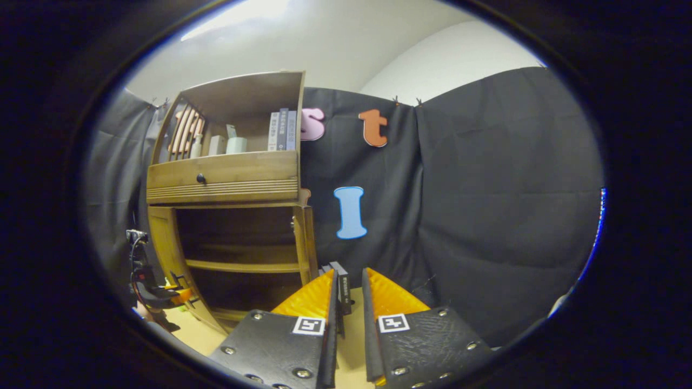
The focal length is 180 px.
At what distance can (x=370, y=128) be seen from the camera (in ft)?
3.287

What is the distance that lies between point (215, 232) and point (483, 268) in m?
1.313

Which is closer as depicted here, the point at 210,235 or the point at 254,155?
the point at 254,155

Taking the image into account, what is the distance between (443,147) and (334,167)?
25.35 inches

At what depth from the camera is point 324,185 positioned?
894 mm

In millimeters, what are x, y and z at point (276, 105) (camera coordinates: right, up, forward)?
(-355, 531, 710)

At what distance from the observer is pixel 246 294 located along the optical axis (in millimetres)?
662

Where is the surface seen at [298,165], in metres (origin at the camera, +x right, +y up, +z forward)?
(-0.139, 0.106, 0.474)

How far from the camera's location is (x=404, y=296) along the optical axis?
92mm

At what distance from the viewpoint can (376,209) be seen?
37.87 inches

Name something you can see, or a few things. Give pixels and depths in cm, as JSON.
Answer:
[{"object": "knob", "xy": [200, 178], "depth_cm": 35.4}]

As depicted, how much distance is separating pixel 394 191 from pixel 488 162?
0.556 metres

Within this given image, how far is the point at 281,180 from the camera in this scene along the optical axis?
44.6cm

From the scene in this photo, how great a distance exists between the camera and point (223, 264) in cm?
46.6

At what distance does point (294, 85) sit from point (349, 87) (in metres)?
2.593

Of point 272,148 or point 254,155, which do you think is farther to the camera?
point 272,148

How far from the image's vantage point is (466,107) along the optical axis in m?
0.688

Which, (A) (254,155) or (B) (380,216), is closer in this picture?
(A) (254,155)
